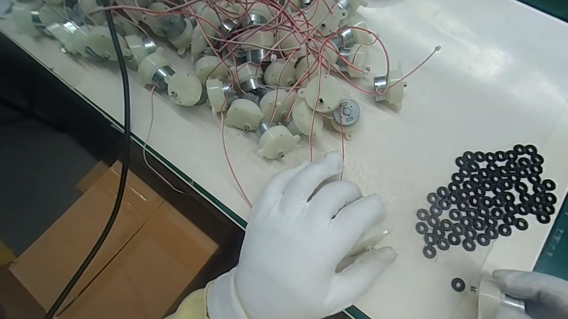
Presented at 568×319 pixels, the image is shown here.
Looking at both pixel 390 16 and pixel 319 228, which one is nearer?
pixel 319 228

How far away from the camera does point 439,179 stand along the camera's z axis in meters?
0.24

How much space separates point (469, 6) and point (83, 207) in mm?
707

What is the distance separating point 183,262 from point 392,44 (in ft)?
1.55

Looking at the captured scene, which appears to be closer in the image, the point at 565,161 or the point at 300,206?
the point at 300,206

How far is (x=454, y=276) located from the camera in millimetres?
217

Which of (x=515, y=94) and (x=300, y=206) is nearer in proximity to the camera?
(x=300, y=206)

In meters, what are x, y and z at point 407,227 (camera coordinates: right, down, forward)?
(0.113, 0.062, 0.230)

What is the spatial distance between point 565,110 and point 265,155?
309 millimetres

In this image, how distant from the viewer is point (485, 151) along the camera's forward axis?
24.5cm

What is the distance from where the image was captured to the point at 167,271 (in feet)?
1.50

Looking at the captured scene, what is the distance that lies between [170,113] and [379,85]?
0.21 m

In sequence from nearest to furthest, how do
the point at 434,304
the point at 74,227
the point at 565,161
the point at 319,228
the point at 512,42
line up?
the point at 319,228
the point at 434,304
the point at 565,161
the point at 512,42
the point at 74,227

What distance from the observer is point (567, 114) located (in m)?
0.25

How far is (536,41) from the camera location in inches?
11.01

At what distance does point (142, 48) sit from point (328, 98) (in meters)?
0.20

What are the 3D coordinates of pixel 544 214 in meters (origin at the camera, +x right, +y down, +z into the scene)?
(0.236, 0.050, 0.227)

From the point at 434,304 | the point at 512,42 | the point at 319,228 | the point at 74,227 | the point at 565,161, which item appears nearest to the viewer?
the point at 319,228

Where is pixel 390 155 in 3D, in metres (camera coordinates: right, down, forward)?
(0.106, -0.004, 0.249)

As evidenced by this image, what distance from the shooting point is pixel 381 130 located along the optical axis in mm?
257

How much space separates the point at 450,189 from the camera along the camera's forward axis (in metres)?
0.24

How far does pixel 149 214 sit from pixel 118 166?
0.420ft

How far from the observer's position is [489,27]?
28.5 centimetres
